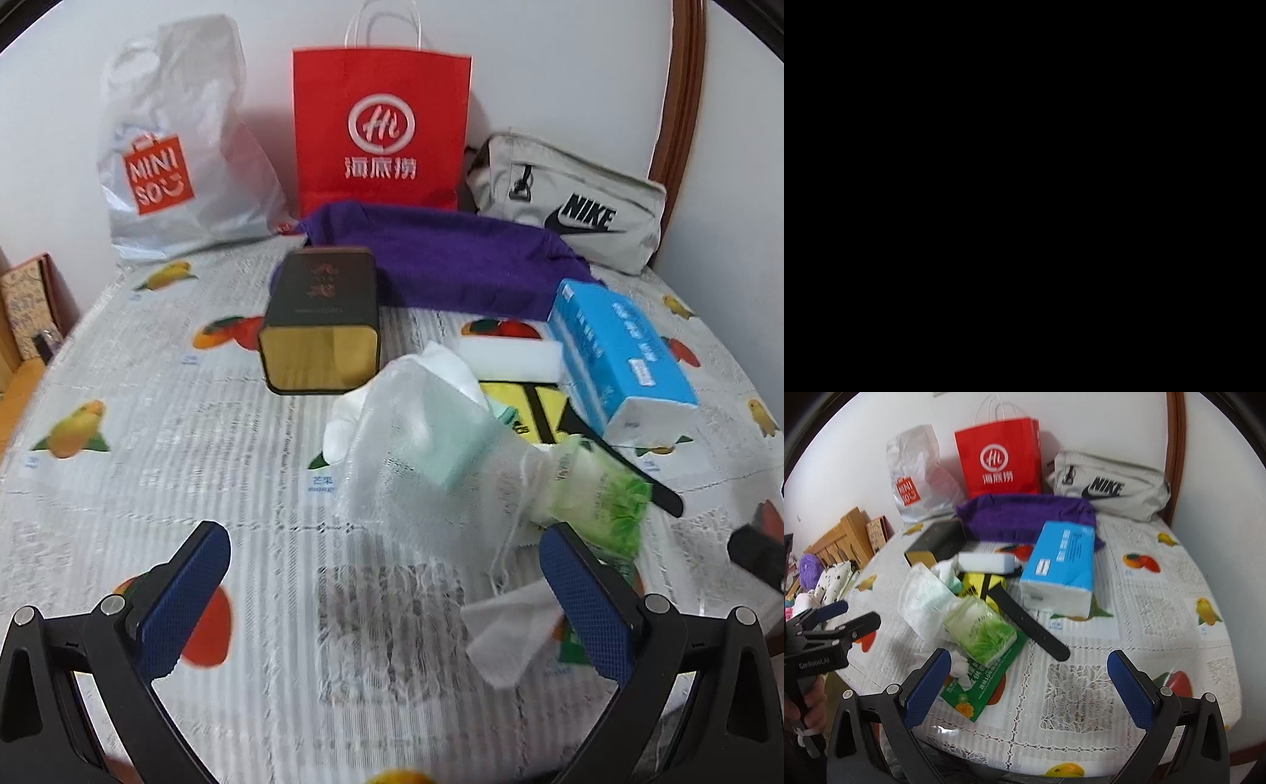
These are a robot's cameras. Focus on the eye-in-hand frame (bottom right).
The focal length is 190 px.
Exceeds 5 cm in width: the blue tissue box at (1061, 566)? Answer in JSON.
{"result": true}
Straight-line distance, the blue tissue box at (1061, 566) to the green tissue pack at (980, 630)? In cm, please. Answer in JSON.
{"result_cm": 12.2}
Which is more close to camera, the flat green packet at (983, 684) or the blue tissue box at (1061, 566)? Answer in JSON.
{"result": "flat green packet"}
